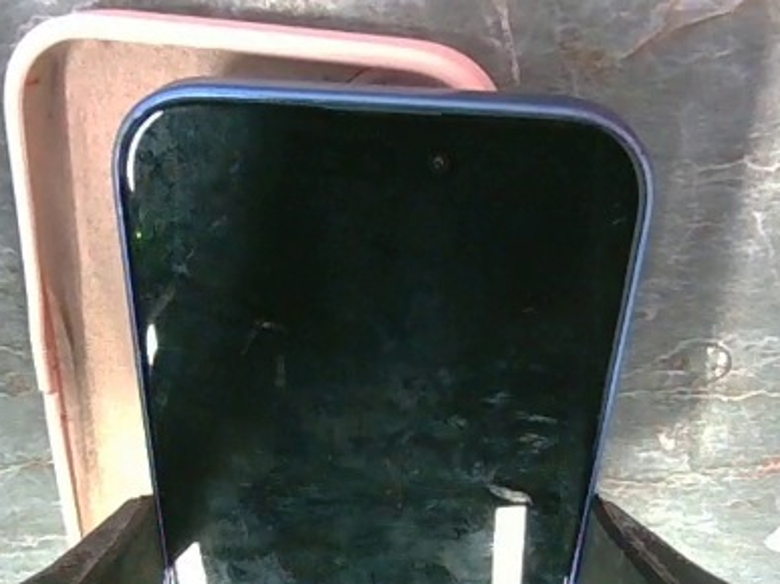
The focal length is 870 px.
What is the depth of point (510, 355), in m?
0.123
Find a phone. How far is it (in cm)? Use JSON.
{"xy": [383, 238], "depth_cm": 11.5}
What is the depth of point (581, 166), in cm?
10.9
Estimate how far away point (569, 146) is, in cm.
10.7
